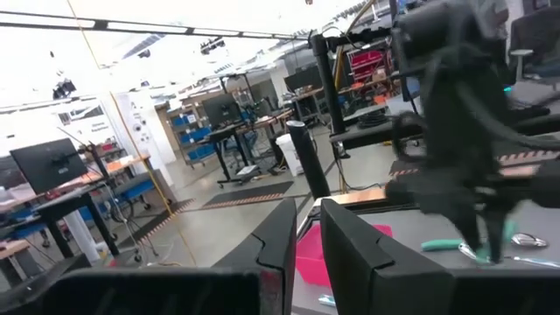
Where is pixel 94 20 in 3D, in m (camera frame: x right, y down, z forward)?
(-2.010, -1.489, 2.987)

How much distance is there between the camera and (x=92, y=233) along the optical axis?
11.787 ft

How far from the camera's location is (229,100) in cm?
477.5

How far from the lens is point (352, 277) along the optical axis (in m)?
0.072

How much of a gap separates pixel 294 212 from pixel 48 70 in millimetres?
5775

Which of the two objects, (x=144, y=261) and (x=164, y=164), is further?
(x=164, y=164)

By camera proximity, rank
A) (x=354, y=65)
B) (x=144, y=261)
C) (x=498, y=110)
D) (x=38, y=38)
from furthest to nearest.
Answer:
(x=354, y=65)
(x=38, y=38)
(x=144, y=261)
(x=498, y=110)

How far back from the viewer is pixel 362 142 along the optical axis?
3.652ft

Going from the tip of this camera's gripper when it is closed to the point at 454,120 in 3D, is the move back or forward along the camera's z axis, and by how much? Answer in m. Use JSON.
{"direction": "forward", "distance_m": 0.106}

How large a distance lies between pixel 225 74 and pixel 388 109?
5012mm

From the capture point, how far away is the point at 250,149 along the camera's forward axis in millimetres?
5407

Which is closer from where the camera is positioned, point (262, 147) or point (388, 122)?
point (388, 122)

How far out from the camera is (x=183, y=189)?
5.860 meters

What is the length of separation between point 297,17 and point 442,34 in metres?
5.373

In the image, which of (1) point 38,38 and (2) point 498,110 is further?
(1) point 38,38

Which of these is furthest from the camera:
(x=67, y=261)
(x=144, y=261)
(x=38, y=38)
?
(x=38, y=38)

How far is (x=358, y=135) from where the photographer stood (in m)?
1.104

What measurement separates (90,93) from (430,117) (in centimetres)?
577.9

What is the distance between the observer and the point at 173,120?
574.7 centimetres

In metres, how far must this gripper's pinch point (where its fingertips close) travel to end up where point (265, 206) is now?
3.598

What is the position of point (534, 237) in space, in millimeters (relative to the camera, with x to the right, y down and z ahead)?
(432, 133, 481)

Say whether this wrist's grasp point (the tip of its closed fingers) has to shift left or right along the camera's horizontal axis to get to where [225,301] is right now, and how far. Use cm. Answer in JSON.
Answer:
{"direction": "left", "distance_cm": 1.7}

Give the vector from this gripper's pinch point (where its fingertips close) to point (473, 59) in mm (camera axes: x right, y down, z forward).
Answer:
(130, -93, 95)

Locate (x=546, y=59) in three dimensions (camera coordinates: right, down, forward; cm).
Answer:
(332.9, -126.5, 354.3)

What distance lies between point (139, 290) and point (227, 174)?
5148 mm

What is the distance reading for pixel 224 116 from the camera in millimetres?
4820

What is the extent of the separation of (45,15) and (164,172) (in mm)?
3265
